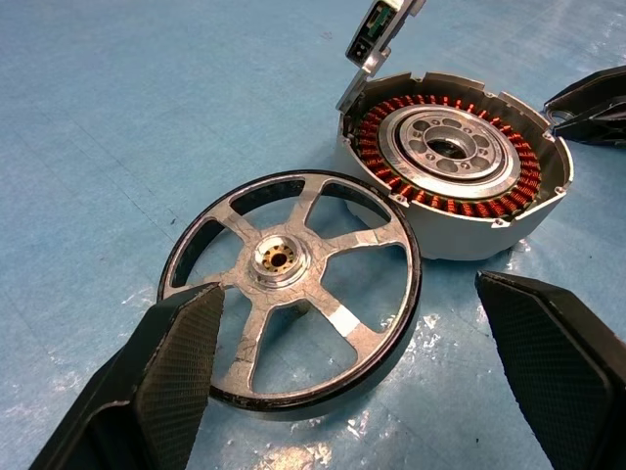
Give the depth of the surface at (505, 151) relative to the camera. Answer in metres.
roughly 0.163m
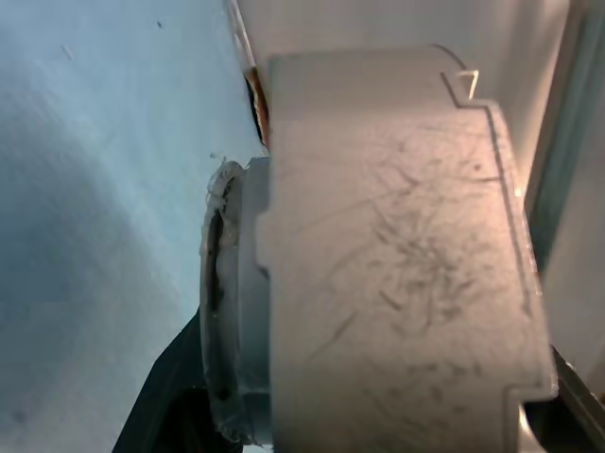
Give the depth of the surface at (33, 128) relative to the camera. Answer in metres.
roughly 0.135m
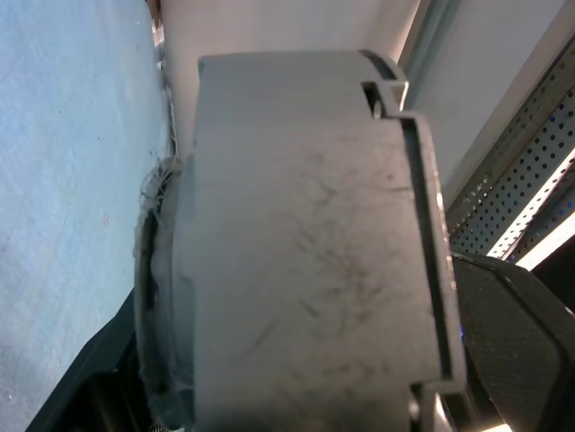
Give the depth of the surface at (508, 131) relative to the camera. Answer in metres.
roughly 0.724m
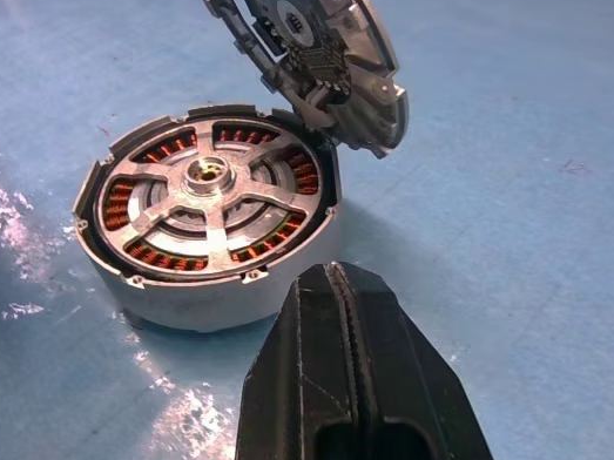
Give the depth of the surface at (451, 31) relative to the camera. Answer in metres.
roughly 0.320m
